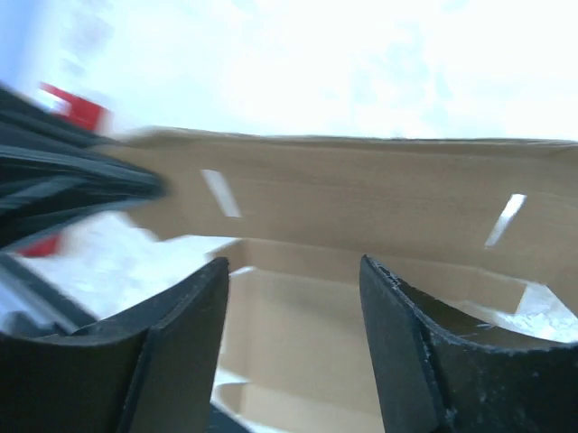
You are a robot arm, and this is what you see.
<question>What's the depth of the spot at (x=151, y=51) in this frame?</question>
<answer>About 14.5 in.</answer>
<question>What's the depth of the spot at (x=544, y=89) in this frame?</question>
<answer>About 7.8 in.</answer>
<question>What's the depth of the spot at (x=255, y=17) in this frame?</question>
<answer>About 12.0 in.</answer>
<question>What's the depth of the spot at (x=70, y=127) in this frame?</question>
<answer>About 5.8 in.</answer>
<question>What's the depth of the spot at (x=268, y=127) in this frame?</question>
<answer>About 11.3 in.</answer>
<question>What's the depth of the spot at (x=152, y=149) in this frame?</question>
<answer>About 6.1 in.</answer>
